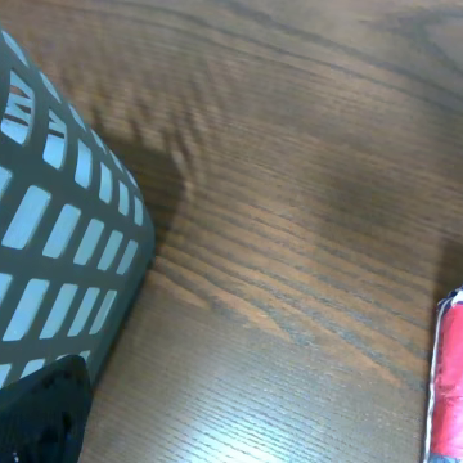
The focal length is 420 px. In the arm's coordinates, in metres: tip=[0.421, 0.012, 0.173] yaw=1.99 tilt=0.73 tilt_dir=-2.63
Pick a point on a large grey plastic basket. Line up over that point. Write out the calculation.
Large grey plastic basket: pixel (16, 237)
Spot straight below the gripper: (313, 359)
Offset right in the image ≈ -0.105 m
Offset up in the image ≈ 0.045 m
Image right, in the arm's axes = (cos(yaw), sin(yaw)) = (cos(1.99), sin(1.99)) = (-0.407, 0.913)
Image up, in the arm's axes = (-sin(yaw), cos(yaw)) = (-0.913, -0.407)
Move = offset right × image right + offset up × image up = -0.105 × (-0.407, 0.913) + 0.045 × (-0.913, -0.407) = (0.002, -0.114) m
Goal = tip + move = (0.421, 0.012) + (0.002, -0.114) = (0.423, -0.102) m
Length of the move = √(0.002² + (-0.114)²) = 0.114 m
Lined up before moving (within 0.02 m)? 0.114 ≥ 0.02, so no
